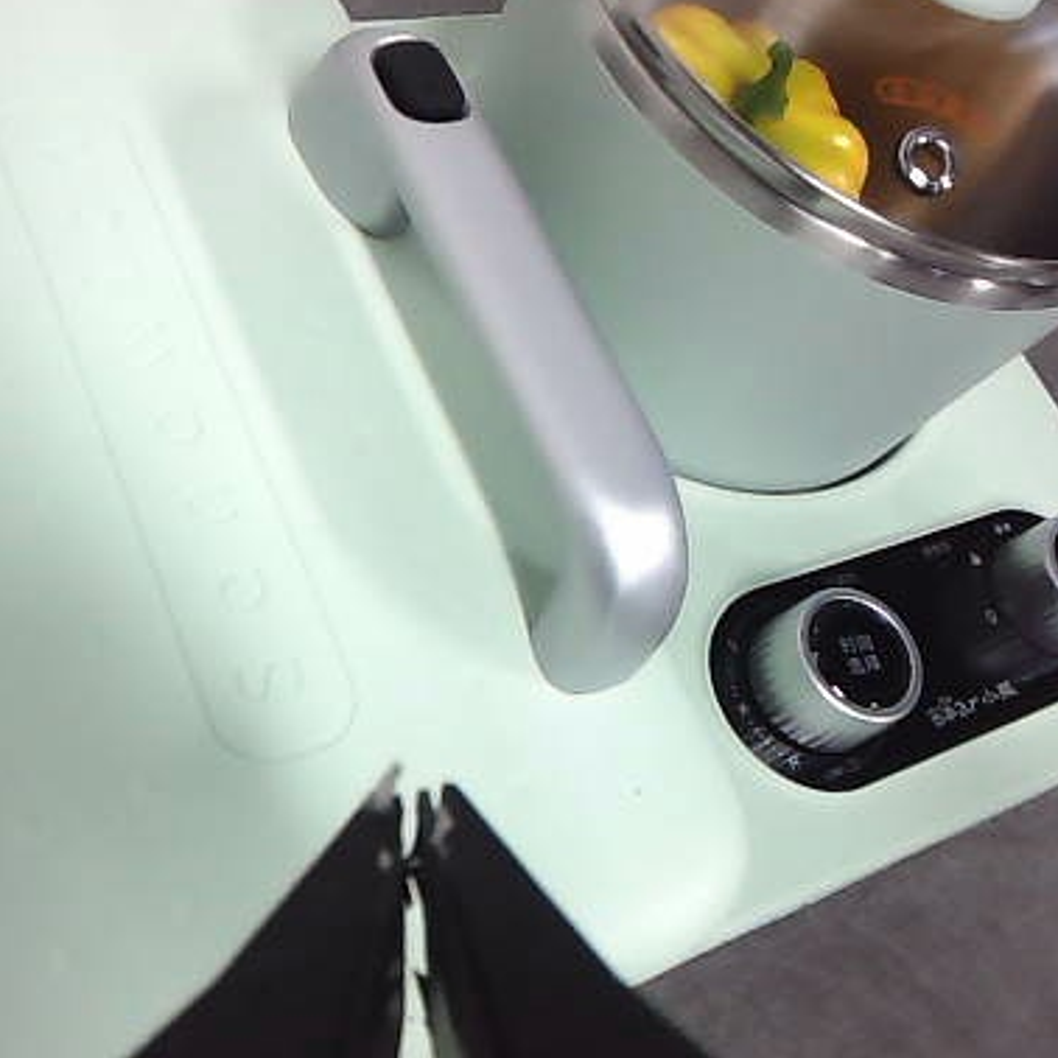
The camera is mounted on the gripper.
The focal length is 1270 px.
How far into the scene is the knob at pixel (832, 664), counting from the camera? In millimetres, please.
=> 282 mm, roughly.
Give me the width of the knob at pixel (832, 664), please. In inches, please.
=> Somewhere near 1.5 in.
